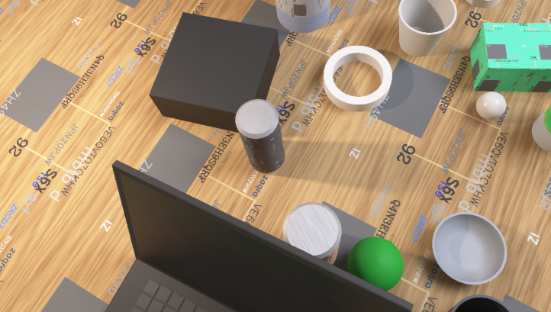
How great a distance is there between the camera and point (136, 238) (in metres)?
0.607

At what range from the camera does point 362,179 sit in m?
0.684

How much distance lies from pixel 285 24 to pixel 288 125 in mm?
176

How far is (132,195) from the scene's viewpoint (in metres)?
0.531

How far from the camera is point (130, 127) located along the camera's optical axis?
74.5cm

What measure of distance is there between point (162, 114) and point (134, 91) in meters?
0.070

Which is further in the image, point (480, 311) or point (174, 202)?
point (480, 311)

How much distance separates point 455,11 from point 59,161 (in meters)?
0.623

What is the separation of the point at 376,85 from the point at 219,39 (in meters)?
0.247

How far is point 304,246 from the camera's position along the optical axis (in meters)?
0.535

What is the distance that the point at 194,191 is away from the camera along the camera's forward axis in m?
0.698

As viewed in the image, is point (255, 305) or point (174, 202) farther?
point (255, 305)

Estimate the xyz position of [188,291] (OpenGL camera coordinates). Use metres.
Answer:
(-0.114, -0.177, -0.636)

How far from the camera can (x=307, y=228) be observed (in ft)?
1.777

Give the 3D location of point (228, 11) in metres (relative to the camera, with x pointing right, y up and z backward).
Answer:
(-0.079, 0.242, -0.809)

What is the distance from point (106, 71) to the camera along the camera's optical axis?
2.576 ft
